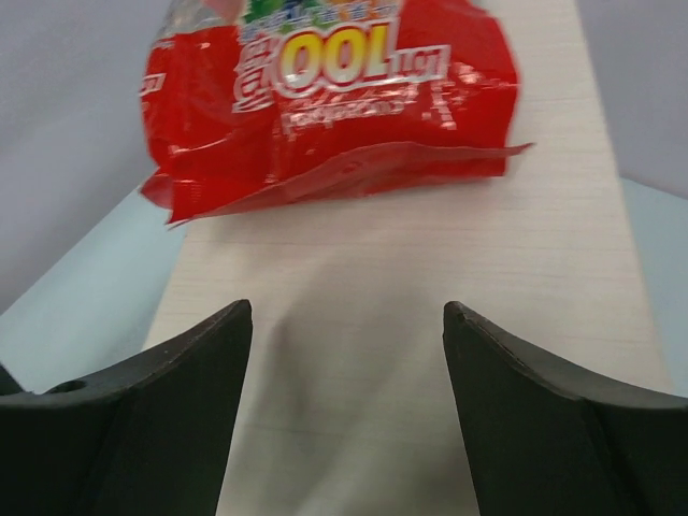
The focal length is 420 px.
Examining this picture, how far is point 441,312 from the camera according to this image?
0.540ft

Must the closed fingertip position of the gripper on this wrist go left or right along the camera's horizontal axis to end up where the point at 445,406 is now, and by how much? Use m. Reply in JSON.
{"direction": "right", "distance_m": 0.035}

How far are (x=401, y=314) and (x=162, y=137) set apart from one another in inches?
4.44

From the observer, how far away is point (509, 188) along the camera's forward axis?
18.8cm

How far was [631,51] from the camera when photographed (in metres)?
0.46

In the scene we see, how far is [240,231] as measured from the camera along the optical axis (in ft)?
0.66

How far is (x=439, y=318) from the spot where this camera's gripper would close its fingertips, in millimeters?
39

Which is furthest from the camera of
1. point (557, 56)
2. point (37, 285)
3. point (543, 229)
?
point (37, 285)

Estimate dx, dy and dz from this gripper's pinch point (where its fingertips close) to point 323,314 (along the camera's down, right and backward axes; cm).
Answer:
(0.5, -0.9, -2.2)

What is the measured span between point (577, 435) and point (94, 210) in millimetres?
838

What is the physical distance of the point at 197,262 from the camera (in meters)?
0.20

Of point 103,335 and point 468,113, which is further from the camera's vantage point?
point 103,335

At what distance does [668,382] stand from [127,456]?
0.531ft

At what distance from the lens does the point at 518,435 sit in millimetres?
84

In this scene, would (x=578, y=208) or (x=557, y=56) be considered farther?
(x=557, y=56)

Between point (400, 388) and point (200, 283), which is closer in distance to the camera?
point (400, 388)

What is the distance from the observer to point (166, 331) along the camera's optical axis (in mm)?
179

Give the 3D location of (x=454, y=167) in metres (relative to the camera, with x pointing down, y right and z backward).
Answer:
(-0.038, 0.043, -0.170)

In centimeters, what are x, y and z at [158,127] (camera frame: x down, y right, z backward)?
(-5.0, -7.1, -15.6)

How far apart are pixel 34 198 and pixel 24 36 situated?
23.1cm

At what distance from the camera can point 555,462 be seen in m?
0.07

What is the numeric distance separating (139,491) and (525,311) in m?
0.14

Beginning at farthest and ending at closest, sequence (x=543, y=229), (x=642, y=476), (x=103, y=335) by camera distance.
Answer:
(x=103, y=335)
(x=543, y=229)
(x=642, y=476)

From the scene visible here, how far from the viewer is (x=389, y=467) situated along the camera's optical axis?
14.0 cm

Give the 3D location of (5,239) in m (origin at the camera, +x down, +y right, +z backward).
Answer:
(-0.034, -0.531, -0.644)

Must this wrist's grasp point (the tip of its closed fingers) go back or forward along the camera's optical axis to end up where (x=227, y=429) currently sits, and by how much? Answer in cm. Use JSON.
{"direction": "back", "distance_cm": 3.1}
